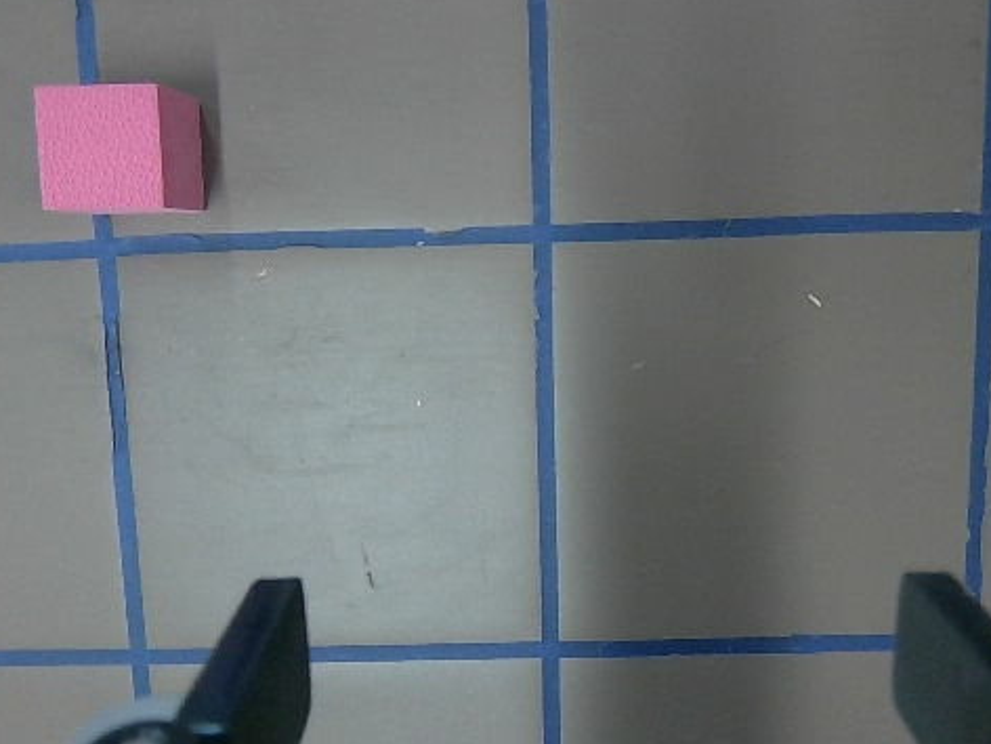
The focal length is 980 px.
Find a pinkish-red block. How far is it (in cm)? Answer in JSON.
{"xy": [118, 146], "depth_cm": 46.8}
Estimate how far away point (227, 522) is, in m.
0.557
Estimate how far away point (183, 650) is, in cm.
56.8
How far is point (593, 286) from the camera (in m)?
0.534
